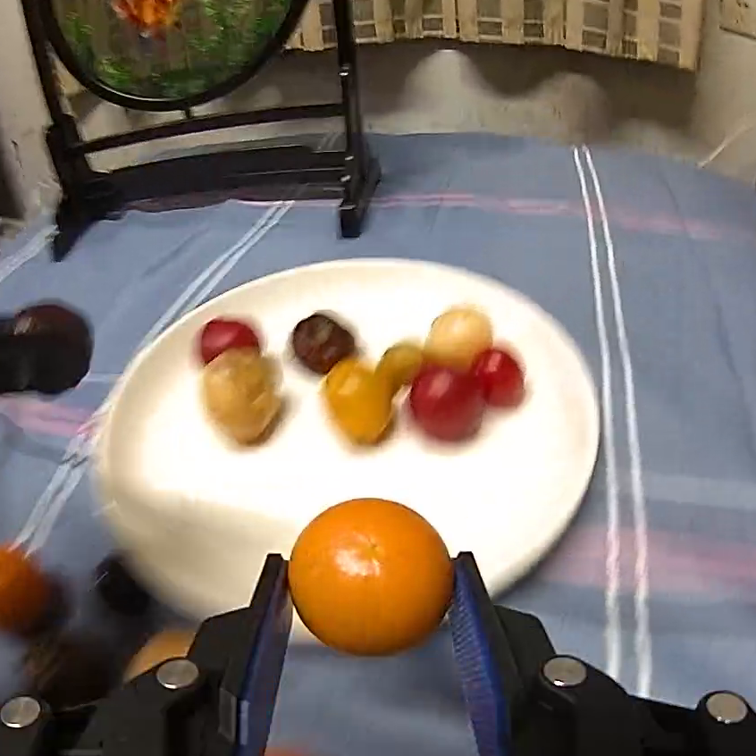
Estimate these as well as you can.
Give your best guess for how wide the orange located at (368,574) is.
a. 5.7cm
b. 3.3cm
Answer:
b. 3.3cm
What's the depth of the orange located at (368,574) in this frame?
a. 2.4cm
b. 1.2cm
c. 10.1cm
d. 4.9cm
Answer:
c. 10.1cm
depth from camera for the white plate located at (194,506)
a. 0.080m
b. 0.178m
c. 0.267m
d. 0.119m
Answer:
c. 0.267m
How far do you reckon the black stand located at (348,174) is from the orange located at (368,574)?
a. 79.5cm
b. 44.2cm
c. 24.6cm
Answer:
b. 44.2cm
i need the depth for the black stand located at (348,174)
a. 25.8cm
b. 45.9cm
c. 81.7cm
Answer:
b. 45.9cm
